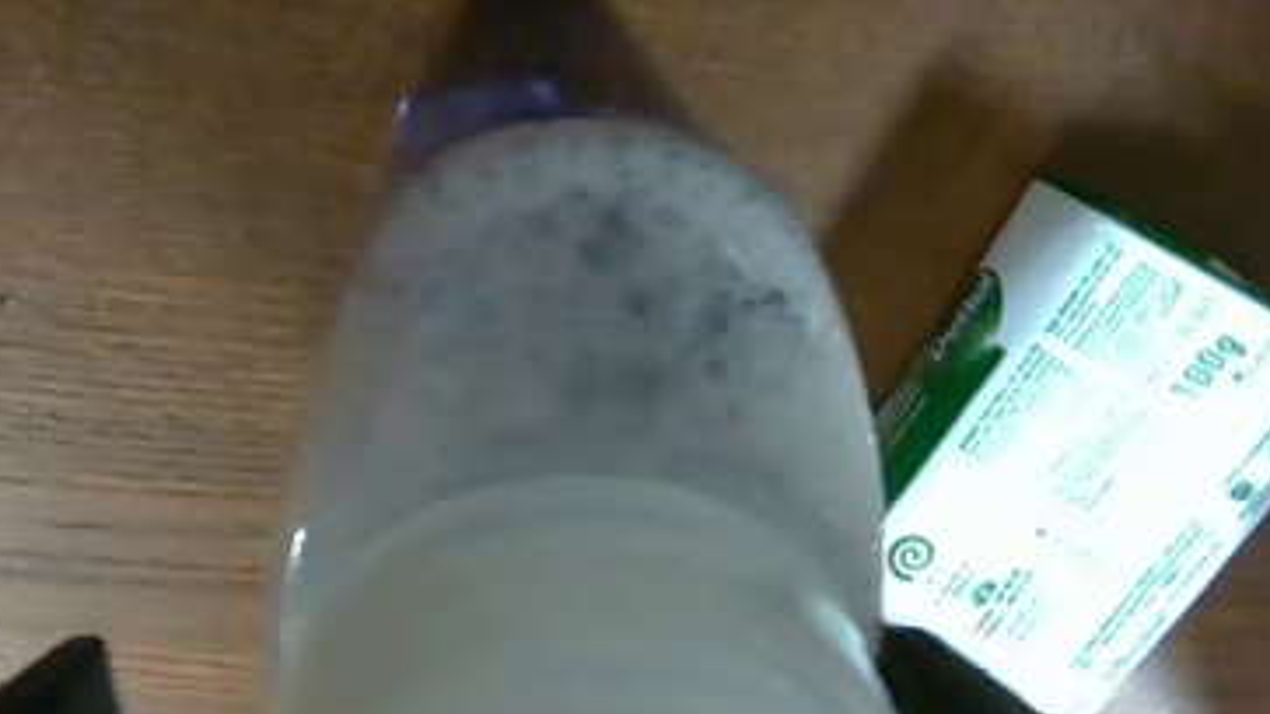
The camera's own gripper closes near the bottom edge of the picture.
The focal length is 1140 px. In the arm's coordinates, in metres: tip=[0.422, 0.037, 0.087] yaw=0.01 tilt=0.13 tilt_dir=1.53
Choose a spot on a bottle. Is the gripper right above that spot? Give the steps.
Bottle: at (589, 533)
Where the gripper would land: (501, 310)
Offset right in the picture ~ 0.006 m
Offset up in the picture ~ 0.022 m, after correcting for the viewing angle (in raw pixels, the point is below the landing spot)
Picture right, in the arm's axes = (cos(yaw), sin(yaw)) = (cos(0.01), sin(0.01)) = (1.000, 0.010)
Picture up, in the arm's axes = (-sin(yaw), cos(yaw)) = (-0.010, 1.000)
Move = offset right * picture right + offset up * picture up = 0.006 * (1.000, 0.010) + 0.022 * (-0.010, 1.000) = (0.006, 0.022) m
Target = tip + move = (0.422, 0.037) + (0.006, 0.022) = (0.428, 0.059) m
Length of the move = sqrt(0.006**2 + 0.022**2) = 0.023 m
Lined up (within 0.02 m)? 0.023 >= 0.02, so no
